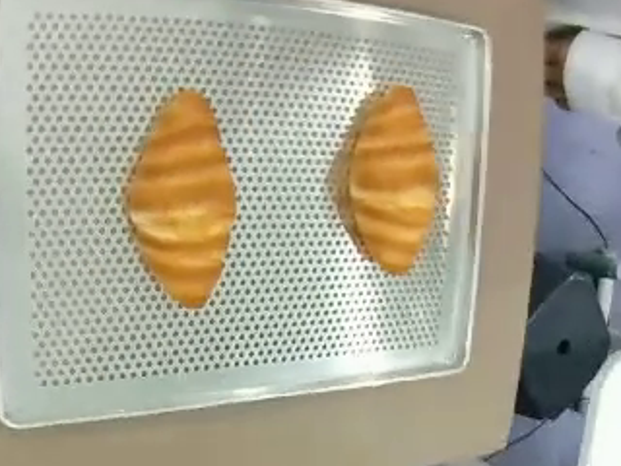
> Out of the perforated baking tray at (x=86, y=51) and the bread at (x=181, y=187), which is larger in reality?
The perforated baking tray
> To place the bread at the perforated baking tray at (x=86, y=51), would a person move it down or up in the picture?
Up
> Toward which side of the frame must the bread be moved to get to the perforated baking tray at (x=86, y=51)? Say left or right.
Left
